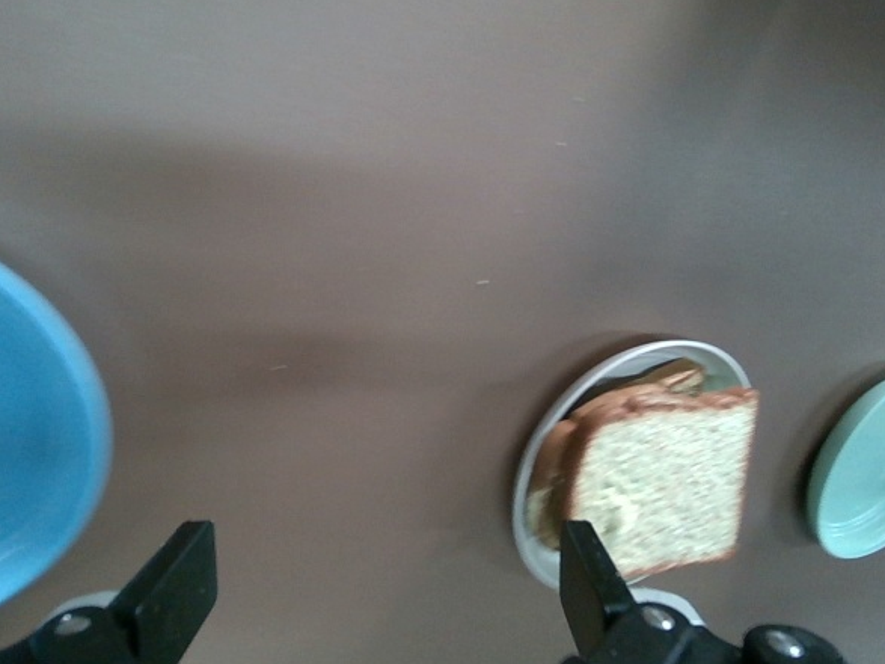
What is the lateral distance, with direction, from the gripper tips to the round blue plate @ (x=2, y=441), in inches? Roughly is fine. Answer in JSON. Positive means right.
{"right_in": -7}
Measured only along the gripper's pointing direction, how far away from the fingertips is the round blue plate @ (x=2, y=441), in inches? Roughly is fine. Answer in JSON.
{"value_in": 4}
